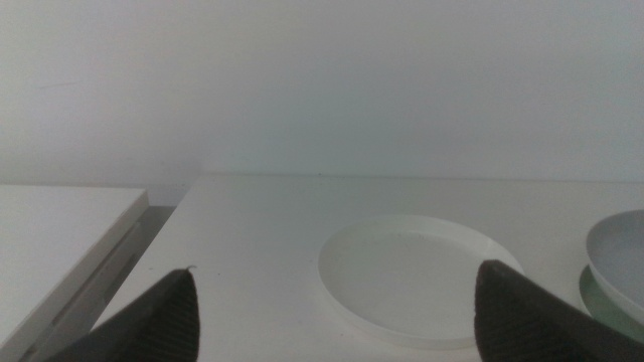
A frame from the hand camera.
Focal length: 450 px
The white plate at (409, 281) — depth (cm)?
42.2 centimeters.
